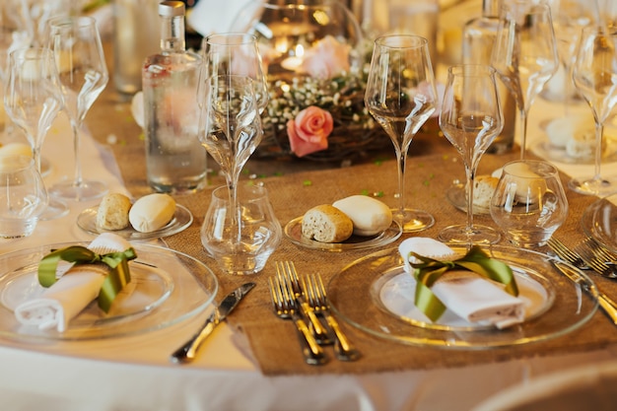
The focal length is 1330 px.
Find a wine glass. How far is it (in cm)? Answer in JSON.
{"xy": [402, 105], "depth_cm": 175.8}
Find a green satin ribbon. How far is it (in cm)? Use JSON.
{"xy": [461, 263], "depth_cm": 153.3}
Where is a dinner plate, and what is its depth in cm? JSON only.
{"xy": [457, 334], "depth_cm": 144.7}
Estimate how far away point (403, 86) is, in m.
1.732
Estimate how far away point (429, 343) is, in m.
1.433
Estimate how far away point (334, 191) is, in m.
1.969
